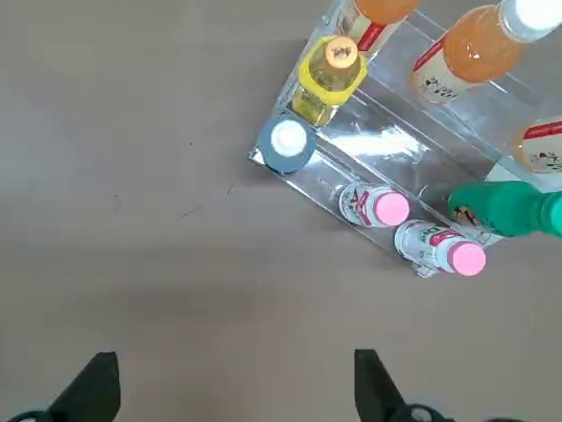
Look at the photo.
In your own frame, how far and which ways do you need to move to touch the green bottle?
Answer:
276mm to the right / 24mm up / 285mm forward.
